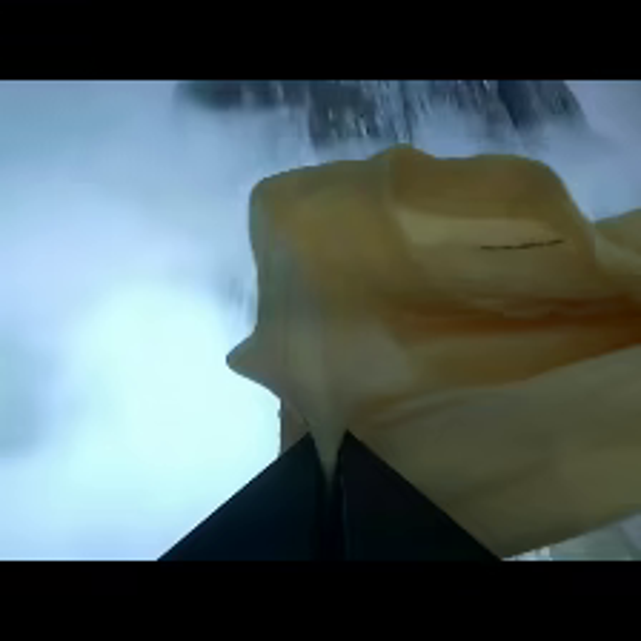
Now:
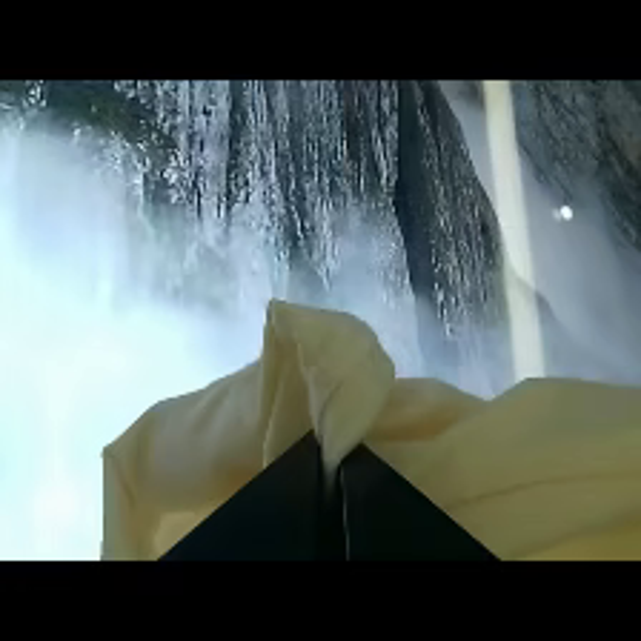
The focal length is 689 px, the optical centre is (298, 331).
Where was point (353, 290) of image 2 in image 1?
[446, 141]
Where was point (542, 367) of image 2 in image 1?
[608, 164]
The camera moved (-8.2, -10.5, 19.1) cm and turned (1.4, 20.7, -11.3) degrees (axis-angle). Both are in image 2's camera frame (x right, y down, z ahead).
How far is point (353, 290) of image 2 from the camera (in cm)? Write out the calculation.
In image 1: (446, 141)
Lens distortion: small
With the camera's turn undone = (446, 141) rotated by (-1.4, -20.7, 11.3) degrees = (228, 170)
Shift in x = 228 − 353 = -125 px
Pixels from centre = 228 − 298 = -70 px
Depth = (focal length × move right − pixels from centre × move ahead) ÷ shift = (689 × (-8.2) − (-70) × 19.1) ÷ (-125) = (-5649.8 − (-1337)) ÷ (-125) = -4312.8 ÷ (-125) = 34.5 cm
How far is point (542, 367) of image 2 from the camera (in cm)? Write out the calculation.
In image 1: (608, 164)
Lens distortion: small
With the camera's turn undone = (608, 164) rotated by (-1.4, -20.7, 11.3) degrees = (363, 231)
Shift in x = 363 − 542 = -179 px
Pixels from centre = 363 − 298 = 65 px
Depth = (focal length × move right − pixels from centre × move ahead) ÷ shift = (689 × (-8.2) − 65 × 19.1) ÷ (-179) = (-5649.8 − 1241.5) ÷ (-179) = -6891.3 ÷ (-179) = 38.5 cm
